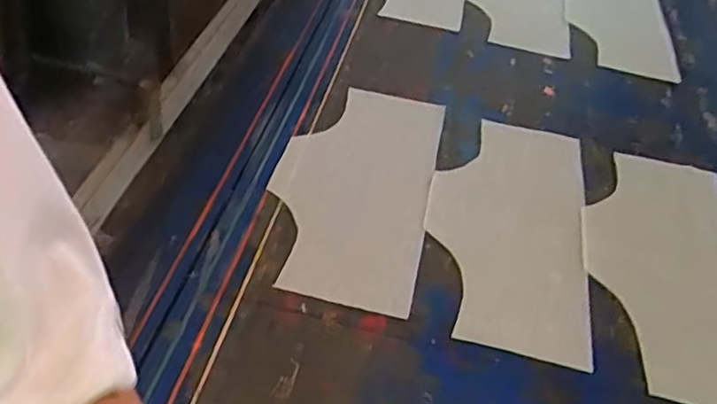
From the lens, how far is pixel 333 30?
88.2cm

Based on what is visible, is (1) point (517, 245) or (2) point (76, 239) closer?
(2) point (76, 239)

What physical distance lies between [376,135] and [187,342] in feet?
1.037

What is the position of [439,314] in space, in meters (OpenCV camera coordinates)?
(0.066, 0.091, 0.530)

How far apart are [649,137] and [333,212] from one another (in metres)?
0.383

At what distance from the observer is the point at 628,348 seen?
526 mm

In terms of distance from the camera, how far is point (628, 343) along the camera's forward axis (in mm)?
532

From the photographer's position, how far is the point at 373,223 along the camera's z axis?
0.606 m

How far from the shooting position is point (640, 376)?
1.670 ft

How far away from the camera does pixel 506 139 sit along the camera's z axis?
715 millimetres

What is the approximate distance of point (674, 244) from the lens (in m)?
0.585

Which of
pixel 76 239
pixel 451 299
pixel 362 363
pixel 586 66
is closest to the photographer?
pixel 76 239

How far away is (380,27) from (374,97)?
0.586ft

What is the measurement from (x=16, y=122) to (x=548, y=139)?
57.5cm

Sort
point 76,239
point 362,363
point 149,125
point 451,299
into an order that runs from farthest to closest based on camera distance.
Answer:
point 149,125
point 451,299
point 362,363
point 76,239

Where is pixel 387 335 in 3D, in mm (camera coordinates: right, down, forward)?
(23, 105, 512)

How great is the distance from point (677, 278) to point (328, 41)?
1.725 ft

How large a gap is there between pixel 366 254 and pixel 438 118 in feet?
0.745

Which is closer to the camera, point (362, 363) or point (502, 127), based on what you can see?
point (362, 363)

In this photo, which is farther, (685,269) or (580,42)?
(580,42)

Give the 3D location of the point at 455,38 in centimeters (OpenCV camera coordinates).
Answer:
(12.9, -21.8, 87.0)

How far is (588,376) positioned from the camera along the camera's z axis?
50.7cm

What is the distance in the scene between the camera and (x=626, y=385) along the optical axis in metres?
0.503
